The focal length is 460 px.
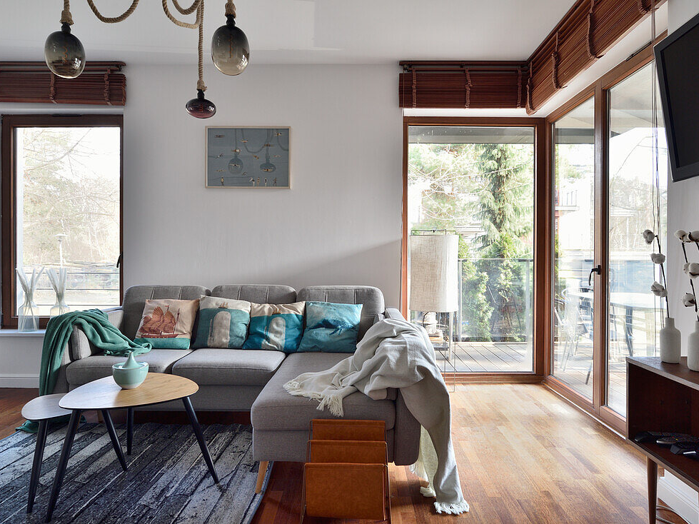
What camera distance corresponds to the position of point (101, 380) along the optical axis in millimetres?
2371

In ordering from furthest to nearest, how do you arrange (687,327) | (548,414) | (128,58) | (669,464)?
(128,58) > (548,414) > (687,327) > (669,464)

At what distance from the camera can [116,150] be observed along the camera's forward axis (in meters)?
3.97

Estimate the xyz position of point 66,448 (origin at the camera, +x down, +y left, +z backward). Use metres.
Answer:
(0.79, 1.20, -1.94)

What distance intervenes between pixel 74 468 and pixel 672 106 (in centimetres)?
333

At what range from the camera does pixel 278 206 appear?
382cm

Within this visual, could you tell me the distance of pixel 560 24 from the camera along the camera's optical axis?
3115 mm

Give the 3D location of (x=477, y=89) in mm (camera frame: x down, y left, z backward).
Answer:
(-1447, -1074, -3809)

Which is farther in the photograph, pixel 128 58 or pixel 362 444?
pixel 128 58

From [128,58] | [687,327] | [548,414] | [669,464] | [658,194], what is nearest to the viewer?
[669,464]

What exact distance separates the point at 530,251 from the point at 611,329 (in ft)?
3.83

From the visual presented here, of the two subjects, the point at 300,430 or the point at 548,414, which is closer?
the point at 300,430

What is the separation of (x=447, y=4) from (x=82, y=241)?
11.3 ft

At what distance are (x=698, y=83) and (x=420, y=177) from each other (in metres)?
2.35

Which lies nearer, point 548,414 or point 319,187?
point 548,414

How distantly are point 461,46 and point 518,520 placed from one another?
3206mm

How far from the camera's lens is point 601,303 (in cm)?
300

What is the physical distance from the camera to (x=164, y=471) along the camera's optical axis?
2328mm

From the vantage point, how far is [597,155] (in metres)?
3.11

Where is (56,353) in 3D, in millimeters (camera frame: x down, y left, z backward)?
(563, 1809, -2839)

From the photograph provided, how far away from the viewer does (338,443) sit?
6.31ft

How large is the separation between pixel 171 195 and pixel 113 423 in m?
1.82

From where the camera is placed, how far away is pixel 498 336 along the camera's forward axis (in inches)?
158
